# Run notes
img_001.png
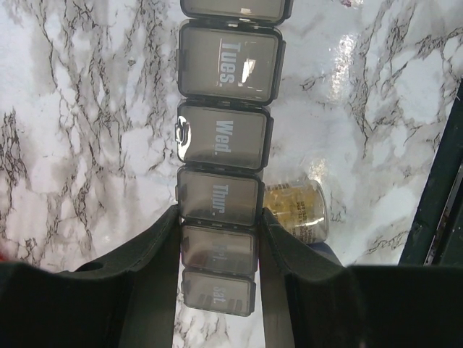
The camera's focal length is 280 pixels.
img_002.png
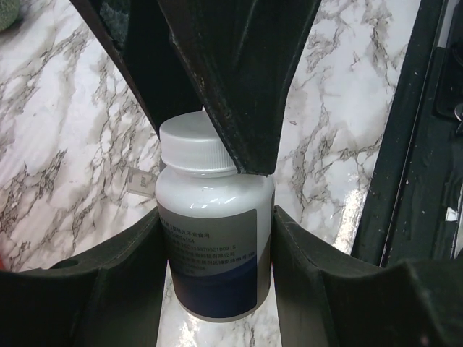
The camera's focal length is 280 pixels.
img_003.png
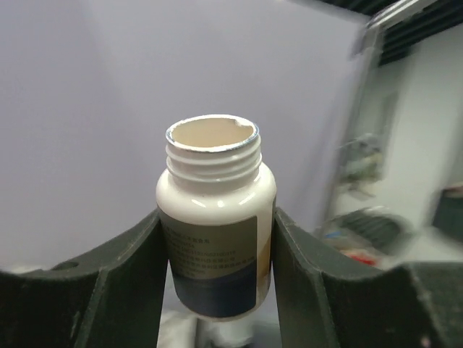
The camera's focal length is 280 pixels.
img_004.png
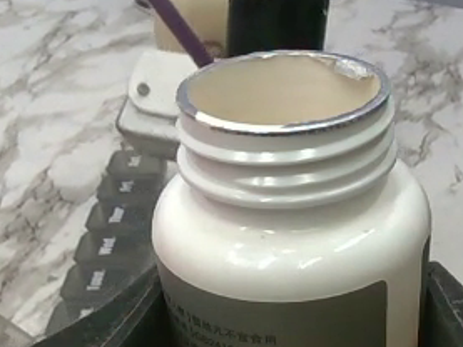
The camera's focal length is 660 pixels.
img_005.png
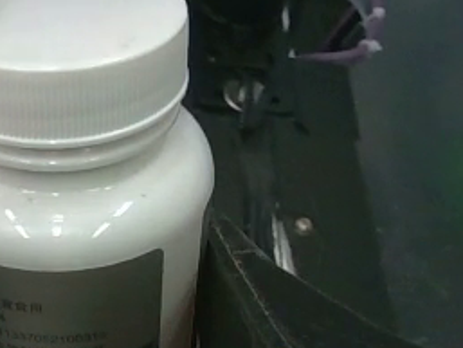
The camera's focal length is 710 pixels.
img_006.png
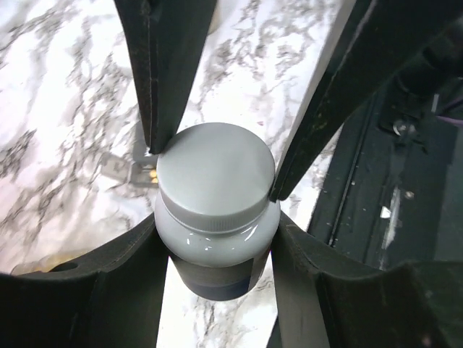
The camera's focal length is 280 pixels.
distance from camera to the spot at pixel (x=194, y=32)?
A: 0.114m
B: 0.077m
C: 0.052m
B
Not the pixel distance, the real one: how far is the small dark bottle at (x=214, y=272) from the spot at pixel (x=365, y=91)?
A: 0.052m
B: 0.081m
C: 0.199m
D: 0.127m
B
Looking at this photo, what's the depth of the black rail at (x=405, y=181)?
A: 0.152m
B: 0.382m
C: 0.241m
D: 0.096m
B
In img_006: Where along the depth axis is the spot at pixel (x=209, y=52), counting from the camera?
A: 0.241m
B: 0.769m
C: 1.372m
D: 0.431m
D
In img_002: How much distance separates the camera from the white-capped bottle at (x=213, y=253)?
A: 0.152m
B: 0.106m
B
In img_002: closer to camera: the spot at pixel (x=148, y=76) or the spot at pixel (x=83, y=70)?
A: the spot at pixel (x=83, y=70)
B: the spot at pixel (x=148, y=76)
B
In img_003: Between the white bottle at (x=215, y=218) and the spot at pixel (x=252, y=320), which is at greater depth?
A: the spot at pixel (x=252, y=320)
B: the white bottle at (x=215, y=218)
A
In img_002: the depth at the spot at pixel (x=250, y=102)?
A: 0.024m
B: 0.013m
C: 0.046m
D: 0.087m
D
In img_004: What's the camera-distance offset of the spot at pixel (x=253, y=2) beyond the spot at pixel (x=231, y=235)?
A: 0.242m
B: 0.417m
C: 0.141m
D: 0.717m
A
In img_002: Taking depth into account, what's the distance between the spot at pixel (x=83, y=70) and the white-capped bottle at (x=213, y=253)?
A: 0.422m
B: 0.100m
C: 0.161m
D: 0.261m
A
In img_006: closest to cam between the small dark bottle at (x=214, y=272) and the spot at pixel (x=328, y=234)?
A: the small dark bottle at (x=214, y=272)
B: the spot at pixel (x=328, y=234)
A
